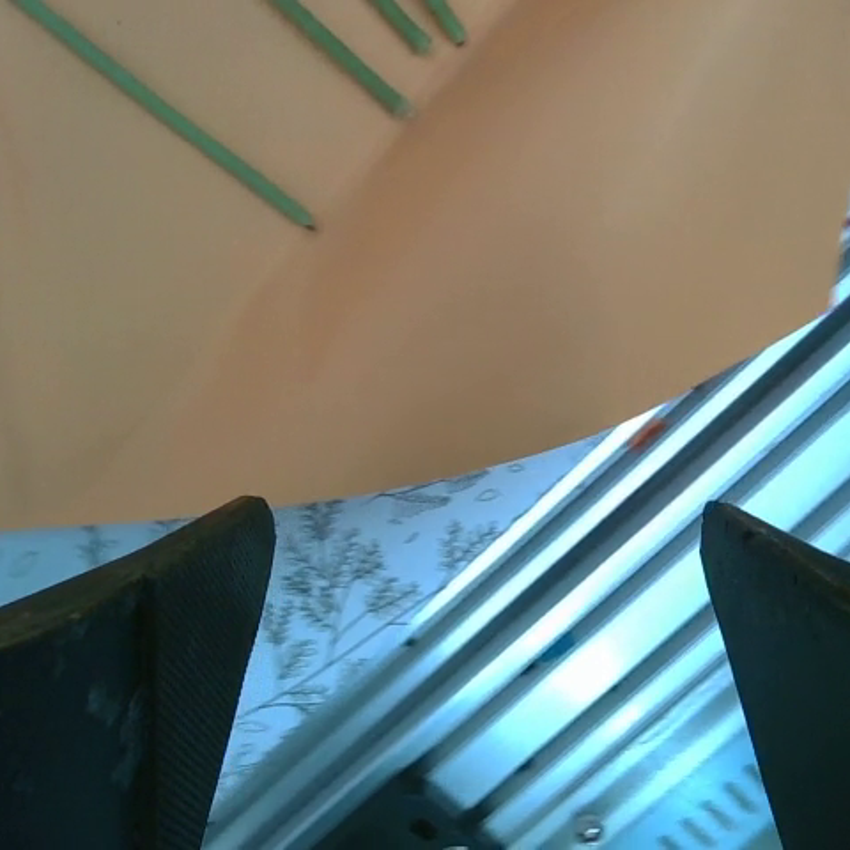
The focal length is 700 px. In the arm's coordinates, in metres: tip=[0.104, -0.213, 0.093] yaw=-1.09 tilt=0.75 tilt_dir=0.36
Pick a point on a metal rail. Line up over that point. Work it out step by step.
Metal rail: pixel (803, 443)
Going straight down, the gripper lands at: (458, 450)
Offset right in the picture ≈ 0.121 m
Offset up in the picture ≈ 0.001 m
Picture right, in the arm's axes = (cos(yaw), sin(yaw)) = (cos(-1.09), sin(-1.09)) = (0.462, -0.887)
Picture up, in the arm's axes = (-sin(yaw), cos(yaw)) = (0.887, 0.462)
Move = offset right * picture right + offset up * picture up = 0.121 * (0.462, -0.887) + 0.001 * (0.887, 0.462) = (0.057, -0.107) m
New position = tip + move = (0.104, -0.213) + (0.057, -0.107) = (0.161, -0.320) m
Distance to move = sqrt(0.057^2 + (-0.107)^2) = 0.121 m
Lined up before moving (within 0.02 m)? 0.121 >= 0.02, so no
